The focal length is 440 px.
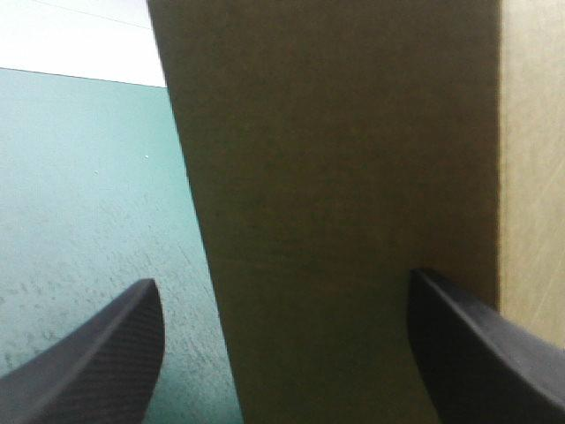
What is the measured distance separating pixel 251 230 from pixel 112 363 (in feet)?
0.214

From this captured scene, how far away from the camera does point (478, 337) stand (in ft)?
0.270

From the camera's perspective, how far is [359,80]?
11.0cm

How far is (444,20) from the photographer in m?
0.097

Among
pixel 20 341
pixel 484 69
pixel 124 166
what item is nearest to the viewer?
pixel 484 69

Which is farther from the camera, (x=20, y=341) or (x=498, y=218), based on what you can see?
(x=20, y=341)

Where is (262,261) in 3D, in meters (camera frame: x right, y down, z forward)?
(-0.005, 0.024, 0.147)

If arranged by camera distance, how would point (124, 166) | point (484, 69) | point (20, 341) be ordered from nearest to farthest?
point (484, 69), point (20, 341), point (124, 166)

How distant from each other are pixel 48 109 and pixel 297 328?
510 millimetres

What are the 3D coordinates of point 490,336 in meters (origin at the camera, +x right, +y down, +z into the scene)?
(0.039, 0.027, 0.082)

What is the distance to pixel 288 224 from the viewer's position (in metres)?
0.136

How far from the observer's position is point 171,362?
370 mm

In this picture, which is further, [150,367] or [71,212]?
[71,212]

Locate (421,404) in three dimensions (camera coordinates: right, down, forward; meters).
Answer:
(0.044, 0.066, 0.136)

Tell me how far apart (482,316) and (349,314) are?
0.054 meters

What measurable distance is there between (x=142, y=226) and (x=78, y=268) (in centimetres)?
10.0

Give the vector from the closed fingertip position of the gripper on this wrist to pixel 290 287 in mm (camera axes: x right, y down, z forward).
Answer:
(2, 1, 25)

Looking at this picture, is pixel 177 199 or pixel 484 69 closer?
pixel 484 69

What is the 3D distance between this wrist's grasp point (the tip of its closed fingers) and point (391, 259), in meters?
0.033

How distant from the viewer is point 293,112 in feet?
0.400

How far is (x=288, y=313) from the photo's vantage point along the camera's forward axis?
150 mm

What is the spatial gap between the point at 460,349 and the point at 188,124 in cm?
9.9

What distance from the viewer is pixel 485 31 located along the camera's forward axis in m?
0.094

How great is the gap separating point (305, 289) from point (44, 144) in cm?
44.9

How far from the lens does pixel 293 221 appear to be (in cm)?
13.5

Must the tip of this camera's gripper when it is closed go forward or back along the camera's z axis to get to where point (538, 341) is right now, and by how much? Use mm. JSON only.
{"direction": "back", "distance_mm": 40}

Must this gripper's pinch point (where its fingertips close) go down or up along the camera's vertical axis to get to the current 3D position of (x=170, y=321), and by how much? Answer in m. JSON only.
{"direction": "down", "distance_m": 0.089}
